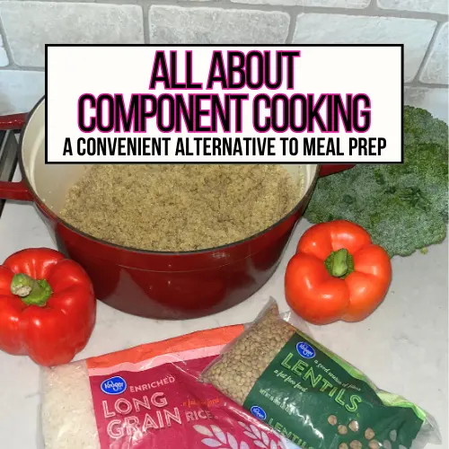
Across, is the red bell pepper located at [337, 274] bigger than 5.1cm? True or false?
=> true
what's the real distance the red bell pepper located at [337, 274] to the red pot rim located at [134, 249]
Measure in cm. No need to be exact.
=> Roughly 19cm.
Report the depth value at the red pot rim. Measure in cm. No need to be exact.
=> That's 75cm.
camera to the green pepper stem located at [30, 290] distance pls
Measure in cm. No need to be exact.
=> It's 79cm away.
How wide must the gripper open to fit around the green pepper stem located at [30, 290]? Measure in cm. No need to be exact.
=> Just about 2cm.
